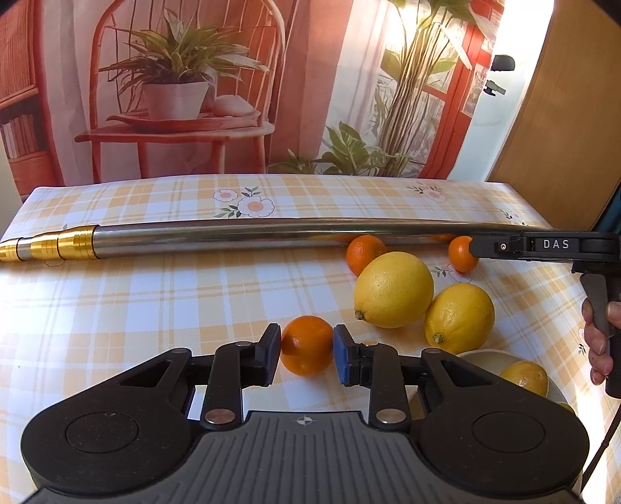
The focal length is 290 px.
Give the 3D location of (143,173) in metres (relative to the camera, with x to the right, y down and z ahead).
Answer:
(-0.382, -0.210, 0.588)

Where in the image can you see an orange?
(307,345)

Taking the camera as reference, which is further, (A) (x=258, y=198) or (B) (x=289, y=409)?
(A) (x=258, y=198)

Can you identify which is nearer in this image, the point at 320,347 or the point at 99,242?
the point at 320,347

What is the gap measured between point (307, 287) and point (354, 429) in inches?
7.08

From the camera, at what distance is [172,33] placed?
380mm

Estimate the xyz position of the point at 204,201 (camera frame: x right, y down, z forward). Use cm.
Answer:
(-10.9, -6.6, 29.6)

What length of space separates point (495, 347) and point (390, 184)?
26.8cm

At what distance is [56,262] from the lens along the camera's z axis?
7.75 inches

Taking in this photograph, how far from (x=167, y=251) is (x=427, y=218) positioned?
302mm

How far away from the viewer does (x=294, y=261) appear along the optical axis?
252 millimetres

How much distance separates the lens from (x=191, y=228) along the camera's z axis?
0.222 metres

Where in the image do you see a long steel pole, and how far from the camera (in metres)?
(272, 233), 0.240 metres

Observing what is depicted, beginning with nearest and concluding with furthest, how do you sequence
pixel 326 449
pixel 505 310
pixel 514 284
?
pixel 326 449 → pixel 505 310 → pixel 514 284

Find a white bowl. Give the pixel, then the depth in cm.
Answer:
(485, 355), 17.9 cm

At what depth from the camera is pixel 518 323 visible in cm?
24.1

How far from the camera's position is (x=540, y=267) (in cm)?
31.9

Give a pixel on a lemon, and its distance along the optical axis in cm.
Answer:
[524, 378], 14.8 cm

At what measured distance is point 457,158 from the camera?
0.688m

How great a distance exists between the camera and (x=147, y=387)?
0.073m

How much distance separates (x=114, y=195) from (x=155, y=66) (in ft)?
1.134
